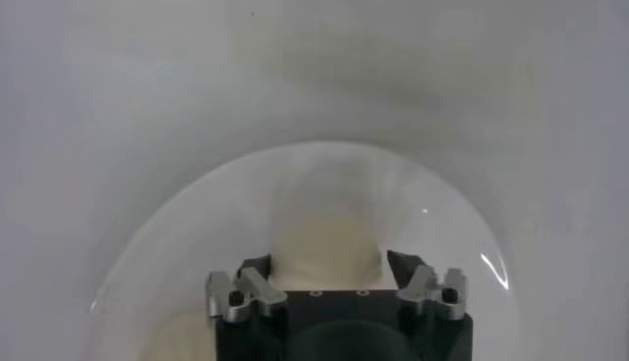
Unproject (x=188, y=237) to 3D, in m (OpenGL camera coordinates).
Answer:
(-0.088, -0.036, -0.221)

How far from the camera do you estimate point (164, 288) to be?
8.71 inches

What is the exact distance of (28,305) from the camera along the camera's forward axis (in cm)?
21.0

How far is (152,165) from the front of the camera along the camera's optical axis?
224mm

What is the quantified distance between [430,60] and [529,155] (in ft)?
0.41

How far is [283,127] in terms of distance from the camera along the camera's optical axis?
24.4cm

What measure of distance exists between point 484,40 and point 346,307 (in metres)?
0.26

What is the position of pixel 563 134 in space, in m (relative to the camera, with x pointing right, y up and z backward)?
(0.228, 0.046, -0.300)

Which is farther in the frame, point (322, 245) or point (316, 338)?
point (322, 245)

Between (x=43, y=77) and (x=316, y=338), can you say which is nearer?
(x=316, y=338)

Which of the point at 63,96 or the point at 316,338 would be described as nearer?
the point at 316,338

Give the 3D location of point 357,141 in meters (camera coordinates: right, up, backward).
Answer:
(0.031, 0.034, -0.257)

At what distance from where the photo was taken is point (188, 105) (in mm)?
229

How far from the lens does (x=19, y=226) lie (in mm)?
208

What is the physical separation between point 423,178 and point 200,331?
0.652 ft

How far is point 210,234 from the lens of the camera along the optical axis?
225 mm

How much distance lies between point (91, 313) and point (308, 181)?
0.559 ft

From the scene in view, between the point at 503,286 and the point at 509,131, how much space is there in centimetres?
13.6

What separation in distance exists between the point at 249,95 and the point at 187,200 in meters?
0.09

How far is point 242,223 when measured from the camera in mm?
230

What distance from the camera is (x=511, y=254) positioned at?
0.953ft
